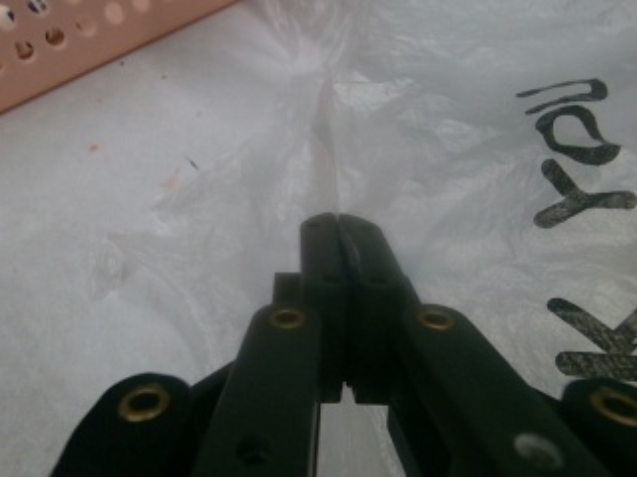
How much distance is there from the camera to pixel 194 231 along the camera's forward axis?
15.1cm

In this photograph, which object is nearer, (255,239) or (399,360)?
(399,360)

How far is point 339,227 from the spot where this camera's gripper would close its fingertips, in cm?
1.2

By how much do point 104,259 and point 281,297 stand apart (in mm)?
93

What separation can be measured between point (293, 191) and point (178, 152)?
0.057 meters

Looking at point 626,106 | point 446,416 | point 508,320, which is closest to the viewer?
point 446,416

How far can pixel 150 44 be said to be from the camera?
225 millimetres

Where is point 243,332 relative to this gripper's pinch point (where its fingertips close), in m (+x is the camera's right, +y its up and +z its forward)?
(-0.026, -0.021, 0.014)

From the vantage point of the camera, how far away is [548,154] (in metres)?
0.159

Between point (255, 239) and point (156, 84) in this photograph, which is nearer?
point (255, 239)

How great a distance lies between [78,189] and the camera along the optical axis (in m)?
0.167

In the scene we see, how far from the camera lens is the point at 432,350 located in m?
0.065

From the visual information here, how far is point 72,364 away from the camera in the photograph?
125 mm

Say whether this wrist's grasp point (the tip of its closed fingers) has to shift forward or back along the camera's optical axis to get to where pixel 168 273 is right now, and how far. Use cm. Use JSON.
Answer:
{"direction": "forward", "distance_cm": 2.9}

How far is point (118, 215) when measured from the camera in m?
0.158

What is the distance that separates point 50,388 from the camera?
12.1 cm

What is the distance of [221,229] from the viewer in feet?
0.493

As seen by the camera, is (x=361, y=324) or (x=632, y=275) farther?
(x=632, y=275)

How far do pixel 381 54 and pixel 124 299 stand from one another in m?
0.152

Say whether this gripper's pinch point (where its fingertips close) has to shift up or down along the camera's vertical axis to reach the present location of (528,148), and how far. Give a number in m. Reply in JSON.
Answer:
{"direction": "up", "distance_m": 0.040}

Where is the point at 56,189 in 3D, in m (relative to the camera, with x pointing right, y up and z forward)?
(-0.104, 0.019, 0.168)

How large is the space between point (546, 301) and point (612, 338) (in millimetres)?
15

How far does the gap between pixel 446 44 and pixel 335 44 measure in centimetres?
5.2

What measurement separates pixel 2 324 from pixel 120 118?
4.00 inches

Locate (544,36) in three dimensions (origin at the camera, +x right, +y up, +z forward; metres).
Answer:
(0.102, 0.091, 0.198)

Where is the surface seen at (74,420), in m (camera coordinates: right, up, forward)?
(-0.067, -0.050, 0.116)

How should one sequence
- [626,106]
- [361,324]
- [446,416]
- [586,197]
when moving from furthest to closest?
[626,106] → [586,197] → [361,324] → [446,416]
